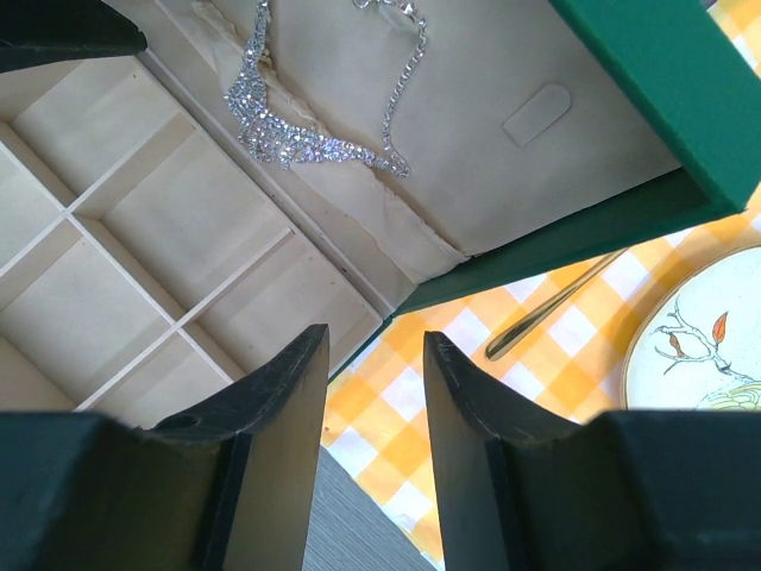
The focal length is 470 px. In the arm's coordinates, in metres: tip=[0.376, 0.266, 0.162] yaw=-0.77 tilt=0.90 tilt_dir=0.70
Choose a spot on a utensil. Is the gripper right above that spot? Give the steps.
Utensil: pixel (553, 307)
Where the gripper would land: (348, 319)
Gap right in the picture ≈ 0.134 m
Gap up in the picture ≈ 0.007 m
Picture right, in the arm's axes = (cos(yaw), sin(yaw)) = (cos(-0.77), sin(-0.77)) = (0.718, -0.696)
Picture up, in the arm's axes = (-sin(yaw), cos(yaw)) = (0.696, 0.718)
Move = gap right · picture right + gap up · picture up = 0.134 · (0.718, -0.696) + 0.007 · (0.696, 0.718) = (0.101, -0.088) m
Goal = tip + move = (0.376, 0.266) + (0.101, -0.088) = (0.477, 0.178) m
Length of the move = √(0.101² + (-0.088)²) = 0.134 m
Lined up (within 0.02 m)? 0.134 ≥ 0.02, so no
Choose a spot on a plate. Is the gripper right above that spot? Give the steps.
Plate: pixel (702, 345)
Where the gripper would land: (348, 319)
Gap right in the picture ≈ 0.236 m
Gap up in the picture ≈ -0.018 m
Picture right, in the arm's axes = (cos(yaw), sin(yaw)) = (cos(-0.77), sin(-0.77)) = (0.718, -0.696)
Picture up, in the arm's axes = (-sin(yaw), cos(yaw)) = (0.696, 0.718)
Move = gap right · picture right + gap up · picture up = 0.236 · (0.718, -0.696) + (-0.018) · (0.696, 0.718) = (0.157, -0.177) m
Goal = tip + move = (0.376, 0.266) + (0.157, -0.177) = (0.533, 0.089) m
Length of the move = √(0.157² + (-0.177)²) = 0.237 m
Lined up (within 0.02 m)? 0.237 ≥ 0.02, so no
